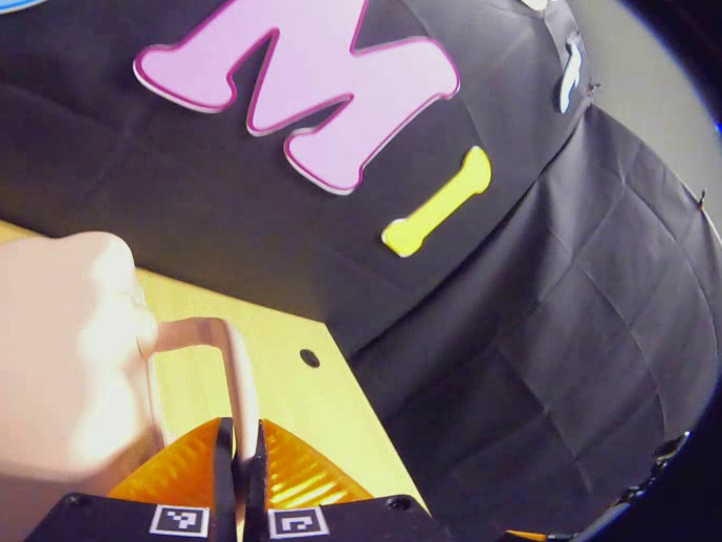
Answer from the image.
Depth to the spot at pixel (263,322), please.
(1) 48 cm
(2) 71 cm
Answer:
2
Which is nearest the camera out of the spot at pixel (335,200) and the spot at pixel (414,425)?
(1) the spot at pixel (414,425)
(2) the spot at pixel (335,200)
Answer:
2
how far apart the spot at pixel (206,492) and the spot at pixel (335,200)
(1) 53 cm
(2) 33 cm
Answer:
1
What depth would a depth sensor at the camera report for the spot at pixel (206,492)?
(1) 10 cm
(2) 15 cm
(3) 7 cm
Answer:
3
